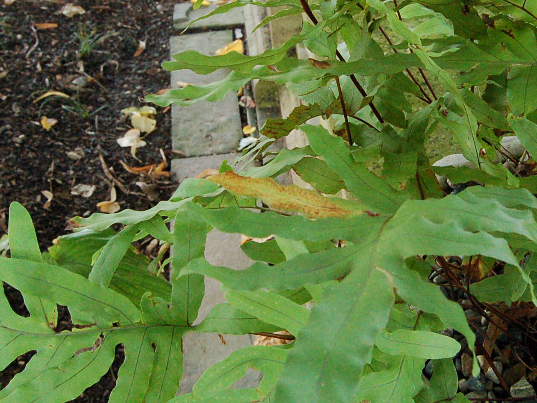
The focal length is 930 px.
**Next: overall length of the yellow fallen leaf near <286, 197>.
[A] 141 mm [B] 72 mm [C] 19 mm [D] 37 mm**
[A] 141 mm

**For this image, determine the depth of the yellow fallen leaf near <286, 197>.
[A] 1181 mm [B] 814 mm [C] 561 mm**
[B] 814 mm

